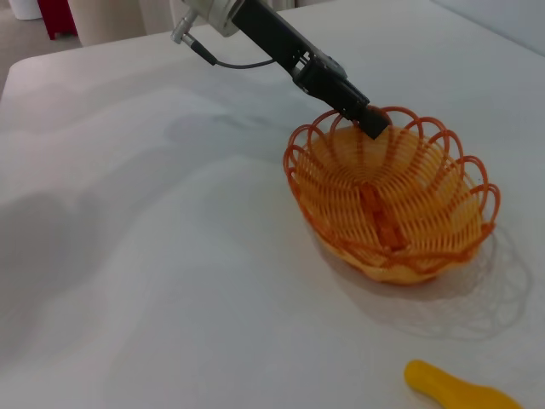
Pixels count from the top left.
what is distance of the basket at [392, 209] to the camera Around 37 centimeters
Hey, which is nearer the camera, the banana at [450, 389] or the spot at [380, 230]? The banana at [450, 389]
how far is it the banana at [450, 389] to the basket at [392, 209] Around 15 centimeters
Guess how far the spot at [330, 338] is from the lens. Around 30 centimeters
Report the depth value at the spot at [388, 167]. Around 40 centimeters
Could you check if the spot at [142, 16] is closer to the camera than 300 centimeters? Yes
